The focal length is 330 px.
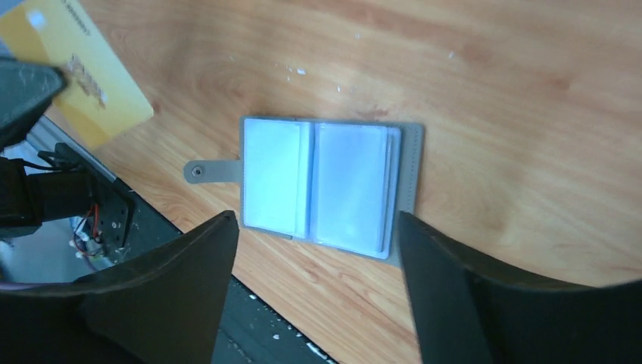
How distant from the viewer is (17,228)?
0.352 m

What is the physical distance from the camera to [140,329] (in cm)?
6.8

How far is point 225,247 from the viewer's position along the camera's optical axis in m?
0.126

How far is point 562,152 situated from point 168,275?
207 millimetres

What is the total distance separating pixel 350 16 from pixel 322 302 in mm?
231

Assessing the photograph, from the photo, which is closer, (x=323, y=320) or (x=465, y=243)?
(x=465, y=243)

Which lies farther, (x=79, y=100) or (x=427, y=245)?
(x=79, y=100)

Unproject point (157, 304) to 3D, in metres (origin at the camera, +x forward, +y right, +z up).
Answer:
(0.074, -0.037, -0.029)

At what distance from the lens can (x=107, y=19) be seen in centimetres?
39.8

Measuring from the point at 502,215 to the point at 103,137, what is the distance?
10.20 inches

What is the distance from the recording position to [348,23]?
0.239 m

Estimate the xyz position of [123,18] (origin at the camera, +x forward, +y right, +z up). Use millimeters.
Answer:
(380, -229, 191)

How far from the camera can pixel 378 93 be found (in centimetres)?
23.3

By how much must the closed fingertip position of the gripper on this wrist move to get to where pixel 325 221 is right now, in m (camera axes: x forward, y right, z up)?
(0.104, 0.012, -0.014)

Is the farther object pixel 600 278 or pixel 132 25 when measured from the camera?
pixel 132 25

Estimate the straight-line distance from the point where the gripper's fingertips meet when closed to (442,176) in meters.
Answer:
0.114

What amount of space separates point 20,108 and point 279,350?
276 mm

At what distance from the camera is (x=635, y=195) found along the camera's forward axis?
0.554ft

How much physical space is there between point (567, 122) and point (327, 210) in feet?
0.526

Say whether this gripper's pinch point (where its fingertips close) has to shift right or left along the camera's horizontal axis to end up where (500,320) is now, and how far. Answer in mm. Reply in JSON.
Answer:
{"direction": "right", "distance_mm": 42}

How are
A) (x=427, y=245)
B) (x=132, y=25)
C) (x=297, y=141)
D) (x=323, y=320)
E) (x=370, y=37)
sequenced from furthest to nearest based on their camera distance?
(x=132, y=25), (x=323, y=320), (x=297, y=141), (x=370, y=37), (x=427, y=245)

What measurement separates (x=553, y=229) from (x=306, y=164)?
16.6 centimetres

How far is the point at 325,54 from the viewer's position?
25.2cm

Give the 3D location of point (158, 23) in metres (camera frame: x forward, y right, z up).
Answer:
(0.349, -0.173, 0.169)

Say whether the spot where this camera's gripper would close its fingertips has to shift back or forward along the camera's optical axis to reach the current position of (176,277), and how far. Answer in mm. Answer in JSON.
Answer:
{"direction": "back", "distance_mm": 66}

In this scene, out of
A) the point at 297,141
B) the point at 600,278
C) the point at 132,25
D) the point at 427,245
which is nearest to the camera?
the point at 427,245

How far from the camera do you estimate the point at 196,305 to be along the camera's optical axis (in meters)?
0.097
